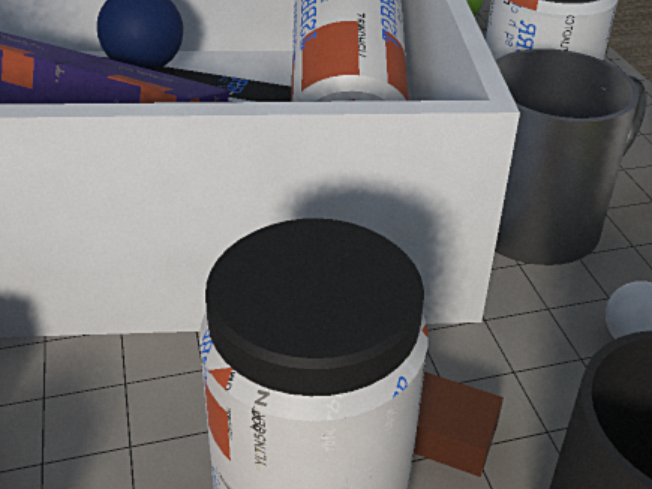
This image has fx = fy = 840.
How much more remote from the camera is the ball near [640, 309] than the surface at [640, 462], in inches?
roughly 3.2in

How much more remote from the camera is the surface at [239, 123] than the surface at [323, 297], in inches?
roughly 3.5in

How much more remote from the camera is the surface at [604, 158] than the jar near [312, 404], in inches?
roughly 6.8in

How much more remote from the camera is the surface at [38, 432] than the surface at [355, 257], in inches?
roughly 3.9in

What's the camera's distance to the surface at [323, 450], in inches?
roughly 9.7in

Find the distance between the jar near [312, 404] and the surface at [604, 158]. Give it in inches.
roughly 9.5in

